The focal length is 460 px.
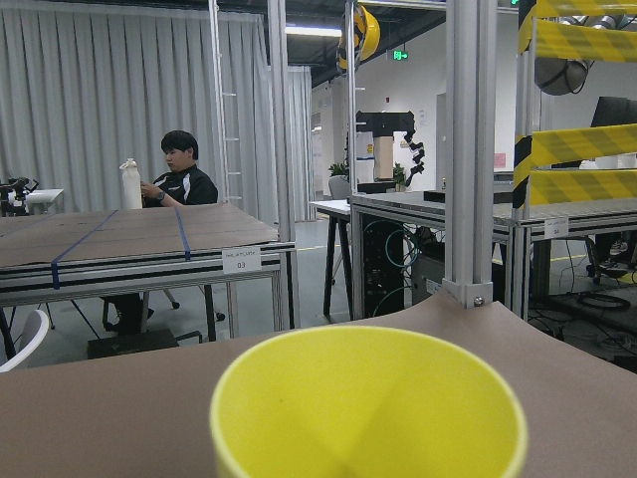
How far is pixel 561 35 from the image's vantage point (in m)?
1.156

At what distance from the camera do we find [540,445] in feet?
0.754

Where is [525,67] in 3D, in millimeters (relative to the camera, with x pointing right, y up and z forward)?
(502, 423, 1122)

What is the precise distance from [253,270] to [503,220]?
2.253ft

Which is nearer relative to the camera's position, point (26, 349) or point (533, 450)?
point (533, 450)

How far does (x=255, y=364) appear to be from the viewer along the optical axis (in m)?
0.122

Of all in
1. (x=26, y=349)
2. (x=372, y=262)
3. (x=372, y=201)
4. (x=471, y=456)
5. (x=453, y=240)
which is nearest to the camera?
(x=471, y=456)

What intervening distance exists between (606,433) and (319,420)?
183 mm

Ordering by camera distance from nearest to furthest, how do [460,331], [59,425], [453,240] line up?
[59,425] → [460,331] → [453,240]

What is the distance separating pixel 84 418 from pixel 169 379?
0.190ft

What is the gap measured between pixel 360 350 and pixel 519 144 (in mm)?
1166

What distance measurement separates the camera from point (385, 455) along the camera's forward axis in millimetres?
137

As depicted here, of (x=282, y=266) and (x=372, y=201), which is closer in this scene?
(x=282, y=266)

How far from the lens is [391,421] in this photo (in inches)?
5.33

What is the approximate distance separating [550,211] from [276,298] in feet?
2.575

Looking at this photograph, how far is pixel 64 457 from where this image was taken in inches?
9.51

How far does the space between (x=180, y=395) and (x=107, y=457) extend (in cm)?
6.3

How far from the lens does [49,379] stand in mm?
326

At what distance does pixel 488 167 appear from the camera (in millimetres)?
390

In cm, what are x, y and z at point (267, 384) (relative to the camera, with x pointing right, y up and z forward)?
(-1.4, -3.9, 12.5)

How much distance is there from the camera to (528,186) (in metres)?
1.161

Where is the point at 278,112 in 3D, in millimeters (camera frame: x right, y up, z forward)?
(-84, 268, 961)

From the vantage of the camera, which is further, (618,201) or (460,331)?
(618,201)
